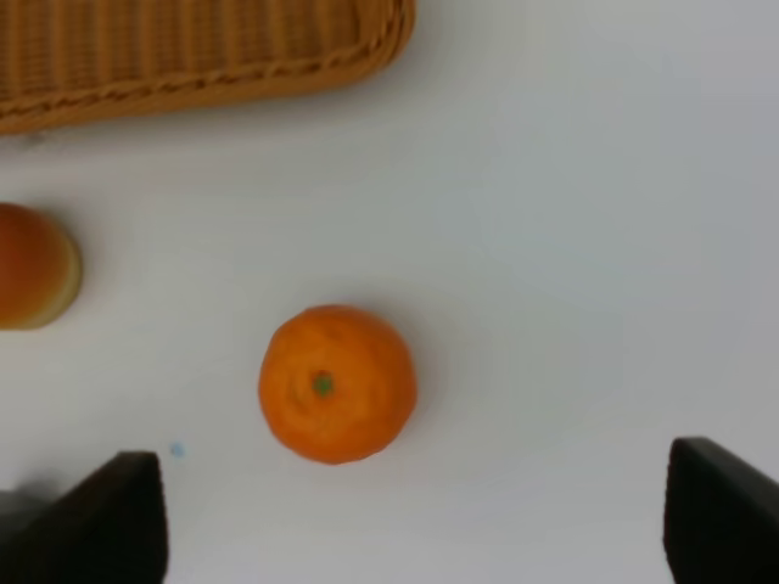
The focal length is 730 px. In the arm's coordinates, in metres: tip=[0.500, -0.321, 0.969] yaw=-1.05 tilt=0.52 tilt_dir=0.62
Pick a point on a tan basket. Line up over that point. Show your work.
Tan basket: at (82, 61)
Spot straight below the gripper: (424, 423)
Error right in the image ~ -0.180 m
Error up in the image ~ 0.190 m
Image right, in the arm's axes = (cos(yaw), sin(yaw)) = (cos(-1.05), sin(-1.05)) = (0.498, -0.867)
Image up, in the arm's axes = (-sin(yaw), cos(yaw)) = (0.867, 0.498)
Move = error right * image right + error up * image up = -0.180 * (0.498, -0.867) + 0.190 * (0.867, 0.498) = (0.075, 0.251) m
Target = tip + move = (0.500, -0.321) + (0.075, 0.251) = (0.575, -0.070) m
Distance to move = sqrt(0.075**2 + 0.251**2) = 0.262 m
Lined up to begin with (within 0.02 m)? 0.262 >= 0.02, so no
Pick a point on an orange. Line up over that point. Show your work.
Orange: at (336, 376)
Spot straight below the gripper: (424, 423)
Error right in the image ~ -0.037 m
Error up in the image ~ 0.021 m
Image right, in the arm's axes = (cos(yaw), sin(yaw)) = (cos(-1.05), sin(-1.05)) = (0.498, -0.867)
Image up, in the arm's axes = (-sin(yaw), cos(yaw)) = (0.867, 0.498)
Move = error right * image right + error up * image up = -0.037 * (0.498, -0.867) + 0.021 * (0.867, 0.498) = (0.000, 0.043) m
Target = tip + move = (0.500, -0.321) + (0.000, 0.043) = (0.500, -0.278) m
Distance to move = sqrt(0.000**2 + 0.043**2) = 0.043 m
Lined up to begin with (within 0.02 m)? 0.043 >= 0.02, so no
